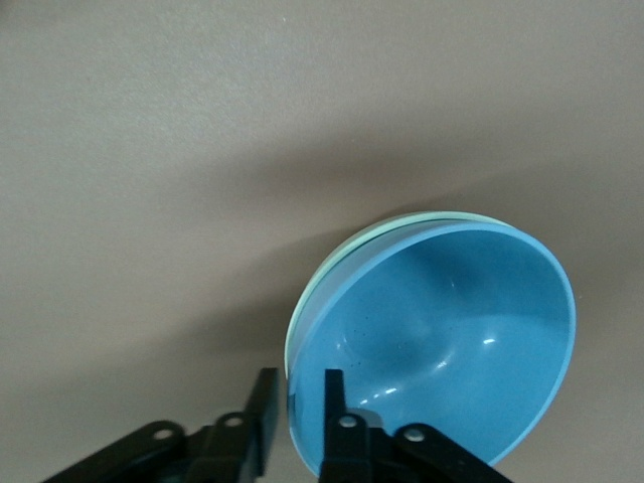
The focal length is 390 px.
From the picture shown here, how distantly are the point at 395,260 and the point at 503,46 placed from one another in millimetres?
120

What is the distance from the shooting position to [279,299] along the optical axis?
223 mm

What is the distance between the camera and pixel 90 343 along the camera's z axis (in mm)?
222

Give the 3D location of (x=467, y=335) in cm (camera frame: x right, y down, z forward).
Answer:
(7.7, 4.9, 21.1)

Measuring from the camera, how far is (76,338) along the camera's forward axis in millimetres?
220

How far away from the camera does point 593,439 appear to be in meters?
0.274

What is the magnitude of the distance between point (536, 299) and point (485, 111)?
0.099 m

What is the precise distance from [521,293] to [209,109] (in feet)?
0.572

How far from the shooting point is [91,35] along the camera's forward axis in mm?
178

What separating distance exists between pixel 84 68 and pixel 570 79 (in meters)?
0.241

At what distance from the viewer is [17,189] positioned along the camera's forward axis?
19.5cm

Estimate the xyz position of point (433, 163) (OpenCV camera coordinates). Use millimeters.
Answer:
(58, -44, 208)

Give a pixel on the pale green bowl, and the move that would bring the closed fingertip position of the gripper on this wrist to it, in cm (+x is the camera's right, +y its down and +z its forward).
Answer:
[332, 263], offset (1.4, -5.4, 1.5)

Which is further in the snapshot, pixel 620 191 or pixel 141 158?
pixel 620 191

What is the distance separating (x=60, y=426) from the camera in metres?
0.236

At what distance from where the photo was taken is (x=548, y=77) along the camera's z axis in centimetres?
20.0

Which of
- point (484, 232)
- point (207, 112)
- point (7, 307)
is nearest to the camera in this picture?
point (484, 232)

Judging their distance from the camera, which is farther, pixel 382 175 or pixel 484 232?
pixel 382 175
